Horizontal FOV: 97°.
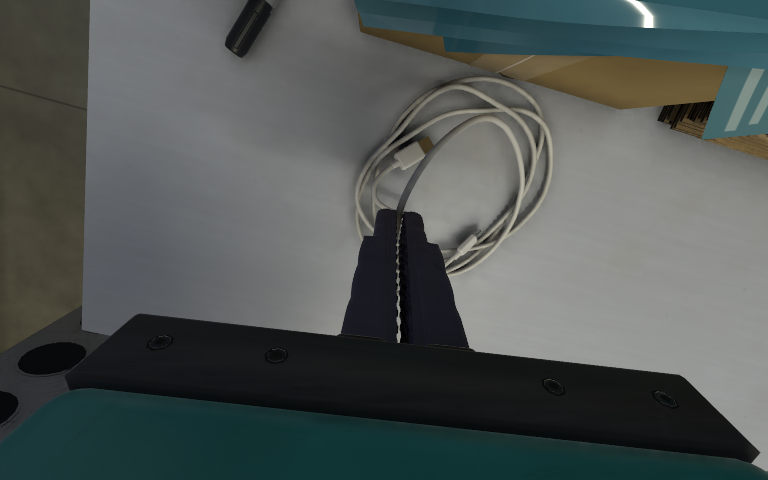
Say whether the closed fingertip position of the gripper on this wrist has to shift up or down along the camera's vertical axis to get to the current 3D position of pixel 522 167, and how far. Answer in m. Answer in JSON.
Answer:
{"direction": "up", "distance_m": 0.052}

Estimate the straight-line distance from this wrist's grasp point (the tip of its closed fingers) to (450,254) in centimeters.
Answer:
13.4

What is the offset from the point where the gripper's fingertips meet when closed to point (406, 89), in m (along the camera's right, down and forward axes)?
(0.010, -0.118, 0.074)

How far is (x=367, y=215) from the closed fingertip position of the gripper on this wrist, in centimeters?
10.9

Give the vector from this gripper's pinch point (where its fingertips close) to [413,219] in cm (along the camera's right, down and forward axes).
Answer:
(0.8, -0.4, -1.9)

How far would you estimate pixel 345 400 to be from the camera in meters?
0.06

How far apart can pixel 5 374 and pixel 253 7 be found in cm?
52.3

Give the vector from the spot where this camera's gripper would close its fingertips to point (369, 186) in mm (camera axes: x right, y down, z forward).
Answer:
(-21, -41, 97)

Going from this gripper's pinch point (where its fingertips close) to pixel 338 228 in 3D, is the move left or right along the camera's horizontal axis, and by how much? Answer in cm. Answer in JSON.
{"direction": "left", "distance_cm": 5.1}

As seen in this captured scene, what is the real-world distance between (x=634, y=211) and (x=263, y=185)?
13.62 inches

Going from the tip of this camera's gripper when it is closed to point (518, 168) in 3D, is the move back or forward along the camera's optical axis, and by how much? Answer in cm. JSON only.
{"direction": "forward", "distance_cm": 7.0}

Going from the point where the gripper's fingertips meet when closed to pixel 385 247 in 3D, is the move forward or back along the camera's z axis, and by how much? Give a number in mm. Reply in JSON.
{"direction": "back", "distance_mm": 58}

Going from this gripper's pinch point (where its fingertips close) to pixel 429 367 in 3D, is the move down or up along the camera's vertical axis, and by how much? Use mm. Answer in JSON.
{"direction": "down", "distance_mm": 34}

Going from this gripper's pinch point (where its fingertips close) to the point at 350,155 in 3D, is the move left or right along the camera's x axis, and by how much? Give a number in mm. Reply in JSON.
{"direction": "left", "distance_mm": 38}

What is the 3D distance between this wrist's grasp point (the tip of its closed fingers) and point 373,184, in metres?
0.08

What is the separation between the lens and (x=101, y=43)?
264 millimetres

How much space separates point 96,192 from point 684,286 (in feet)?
1.87

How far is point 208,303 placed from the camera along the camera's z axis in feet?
1.10

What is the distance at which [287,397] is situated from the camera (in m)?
0.06

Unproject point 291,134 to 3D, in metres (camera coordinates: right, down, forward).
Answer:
(-0.079, -0.090, 0.289)
